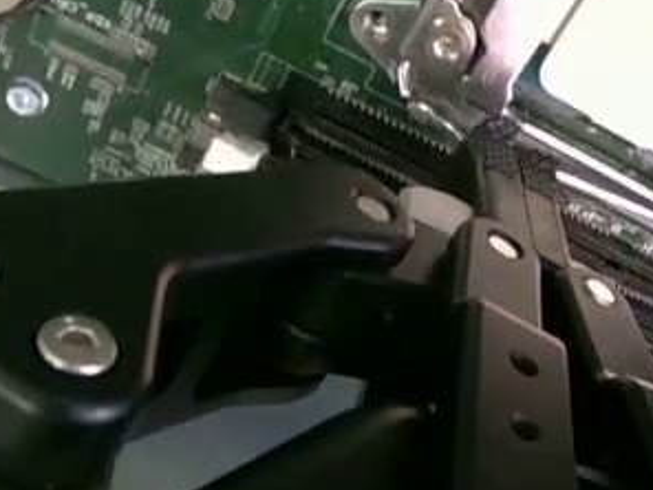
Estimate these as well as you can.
Question: Out of the point at (175, 186) and the point at (281, 160), which is closer in?
A: the point at (281, 160) B: the point at (175, 186)
Answer: B: the point at (175, 186)

Question: Out of the point at (371, 184) and the point at (634, 193), which is closer in?
A: the point at (634, 193) B: the point at (371, 184)
Answer: B: the point at (371, 184)

Question: Out of the point at (109, 5) and the point at (548, 263), which is closer in?
A: the point at (109, 5) B: the point at (548, 263)
Answer: B: the point at (548, 263)

